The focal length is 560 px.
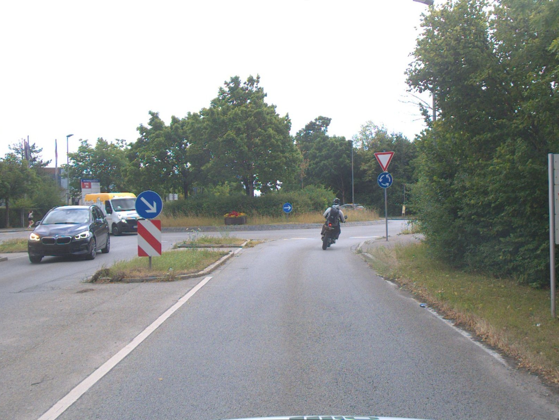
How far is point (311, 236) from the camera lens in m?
28.0

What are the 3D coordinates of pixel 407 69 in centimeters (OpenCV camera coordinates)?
(267, -278, 1164)

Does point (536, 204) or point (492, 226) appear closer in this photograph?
point (536, 204)

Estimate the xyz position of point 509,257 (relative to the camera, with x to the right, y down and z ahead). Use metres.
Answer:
(4.48, 0.88, 10.82)

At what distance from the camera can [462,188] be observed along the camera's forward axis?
1245 centimetres

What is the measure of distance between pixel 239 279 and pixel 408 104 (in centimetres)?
745

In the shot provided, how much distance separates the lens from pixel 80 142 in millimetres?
62720

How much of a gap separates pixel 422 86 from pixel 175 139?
30921mm

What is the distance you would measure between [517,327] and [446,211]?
260 inches

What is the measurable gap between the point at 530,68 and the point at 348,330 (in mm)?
5689

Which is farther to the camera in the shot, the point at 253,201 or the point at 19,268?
the point at 253,201

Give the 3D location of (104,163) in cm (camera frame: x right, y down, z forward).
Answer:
(-1861, -475, 6094)

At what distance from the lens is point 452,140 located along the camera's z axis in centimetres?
1388

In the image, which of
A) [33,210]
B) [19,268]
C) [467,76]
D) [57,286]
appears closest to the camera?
[467,76]

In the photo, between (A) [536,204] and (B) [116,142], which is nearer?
(A) [536,204]

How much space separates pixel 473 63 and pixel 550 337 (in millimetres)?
5606

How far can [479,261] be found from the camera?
38.8 ft

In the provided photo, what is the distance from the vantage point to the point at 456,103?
11.4 m

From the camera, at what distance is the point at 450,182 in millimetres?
13252

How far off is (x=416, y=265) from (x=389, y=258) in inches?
61.4

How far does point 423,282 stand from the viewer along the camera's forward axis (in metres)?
10.6

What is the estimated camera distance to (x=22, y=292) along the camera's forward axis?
36.8 feet

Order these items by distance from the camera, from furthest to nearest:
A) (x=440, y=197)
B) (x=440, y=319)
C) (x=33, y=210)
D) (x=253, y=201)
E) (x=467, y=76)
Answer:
1. (x=33, y=210)
2. (x=253, y=201)
3. (x=440, y=197)
4. (x=467, y=76)
5. (x=440, y=319)
